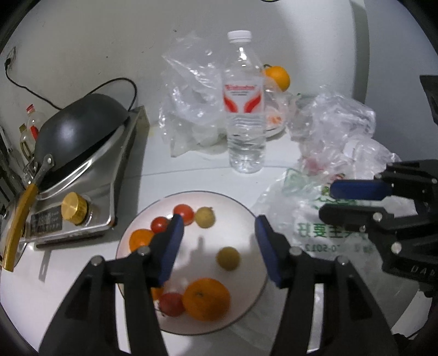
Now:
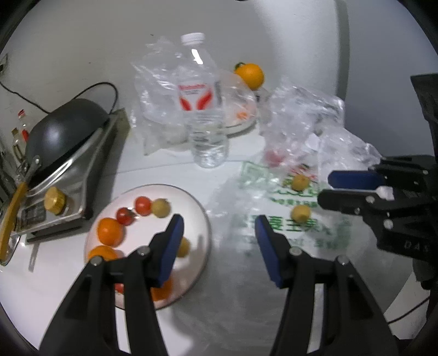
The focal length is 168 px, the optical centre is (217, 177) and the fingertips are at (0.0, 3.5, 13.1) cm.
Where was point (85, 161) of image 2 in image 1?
[107, 162]
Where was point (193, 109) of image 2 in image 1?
[239, 111]
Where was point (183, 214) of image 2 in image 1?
[231, 224]
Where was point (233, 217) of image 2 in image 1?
[281, 225]
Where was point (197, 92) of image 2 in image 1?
[245, 93]
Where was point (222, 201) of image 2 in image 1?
[267, 209]
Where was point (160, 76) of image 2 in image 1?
[199, 73]
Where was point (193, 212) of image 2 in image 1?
[243, 221]
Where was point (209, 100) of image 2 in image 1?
[257, 102]
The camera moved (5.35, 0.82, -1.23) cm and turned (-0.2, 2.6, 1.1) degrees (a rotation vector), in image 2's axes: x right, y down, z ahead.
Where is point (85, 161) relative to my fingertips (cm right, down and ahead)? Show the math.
Match in image 1: (107, 162)
Lens distortion: too large to triangulate
Depth by eye ≈ 23.0 cm
Right of the camera ≈ -23.5 cm
Down from the camera ≈ -2.8 cm
From the fingertips = (right, down, depth) - fingertips = (-23.5, -2.8, 23.0) - (0.0, 3.5, 13.1) = (-23.5, -6.3, 9.9) cm
Between the fingers? no
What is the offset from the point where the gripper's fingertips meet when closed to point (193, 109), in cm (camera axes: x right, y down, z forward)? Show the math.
Match in image 1: (239, 111)
Lens distortion: too large to triangulate
Depth by eye ≈ 22.7 cm
Right of the camera ≈ -3.5 cm
Down from the camera ≈ -9.8 cm
From the fingertips = (right, down, depth) - fingertips = (-3.5, -9.8, 22.7) - (0.0, 3.5, 13.1) = (-3.5, -13.3, 9.6) cm
Between the fingers? no
